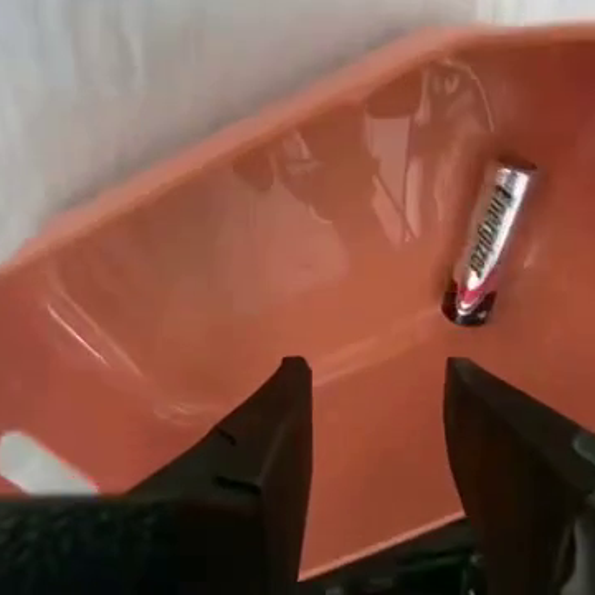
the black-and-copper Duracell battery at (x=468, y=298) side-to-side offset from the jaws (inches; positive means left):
-1.2
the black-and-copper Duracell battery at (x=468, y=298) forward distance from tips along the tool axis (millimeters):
70
